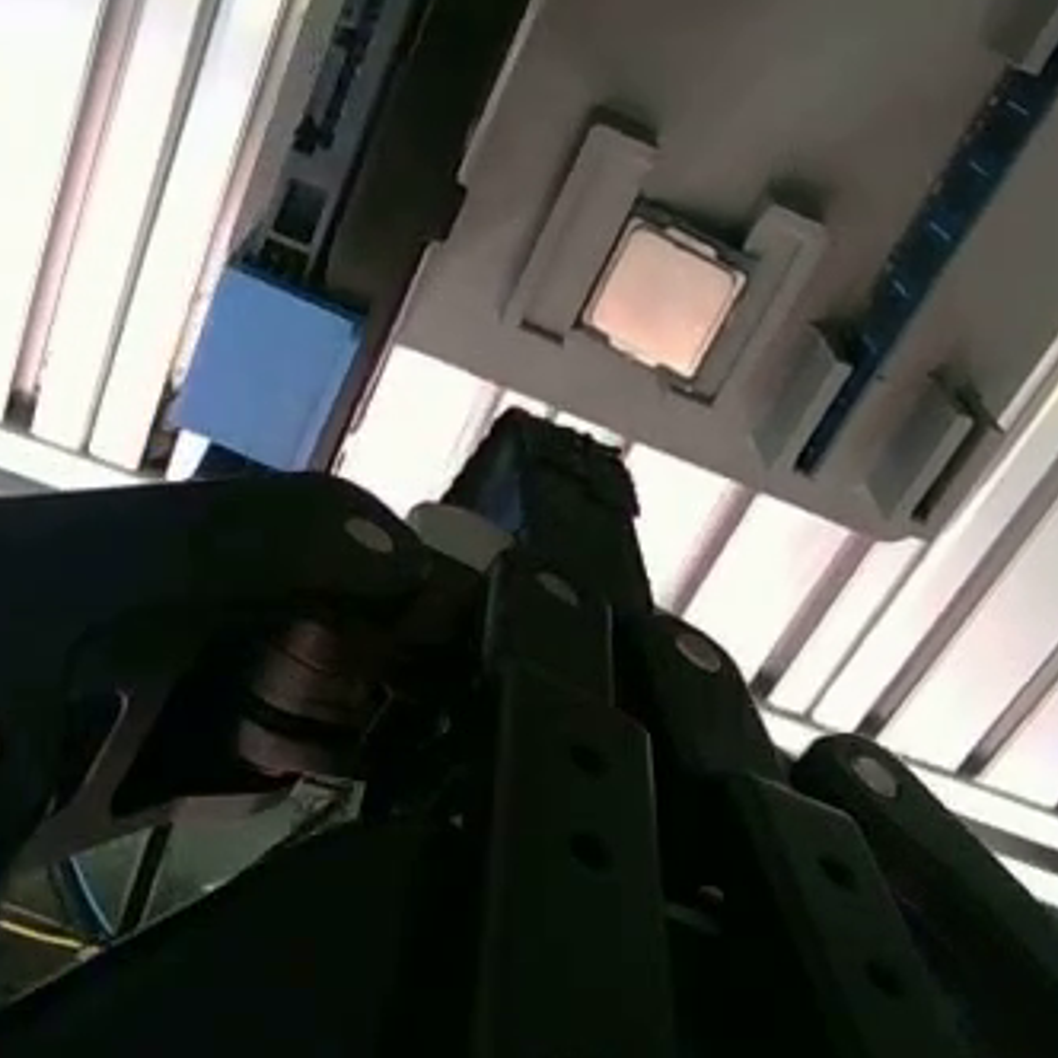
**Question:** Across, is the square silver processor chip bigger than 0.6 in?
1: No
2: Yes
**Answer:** 2

